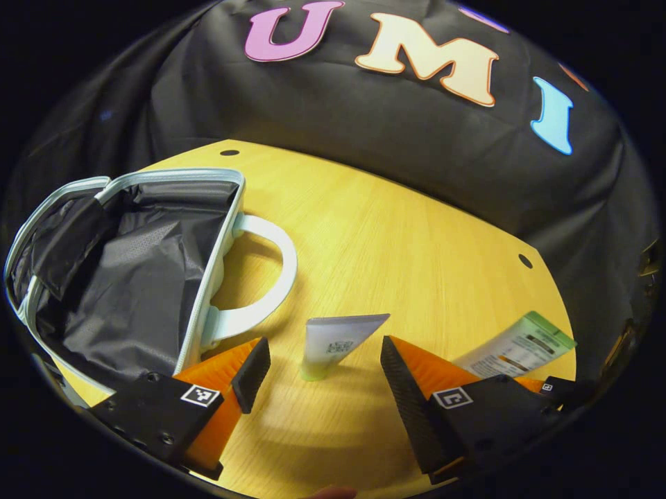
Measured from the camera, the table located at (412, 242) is 36 centimeters away.
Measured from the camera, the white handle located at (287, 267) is 19 centimeters away.
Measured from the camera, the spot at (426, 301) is 26 centimeters away.
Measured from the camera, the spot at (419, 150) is 47 centimeters away.
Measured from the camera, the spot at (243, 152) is 53 centimeters away.
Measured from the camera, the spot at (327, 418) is 14 centimeters away.
